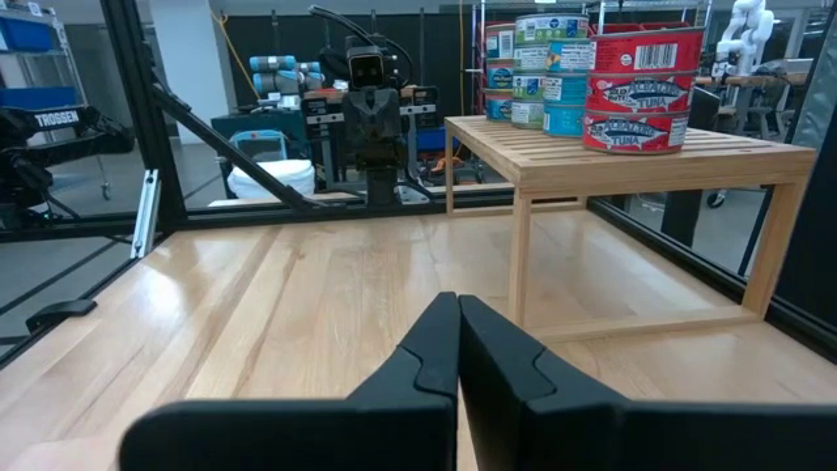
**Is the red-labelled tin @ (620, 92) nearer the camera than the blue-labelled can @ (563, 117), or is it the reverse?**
the red-labelled tin

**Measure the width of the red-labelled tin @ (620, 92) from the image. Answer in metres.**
around 0.028 m

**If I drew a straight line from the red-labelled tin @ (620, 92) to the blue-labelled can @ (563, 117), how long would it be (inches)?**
around 4.0 in

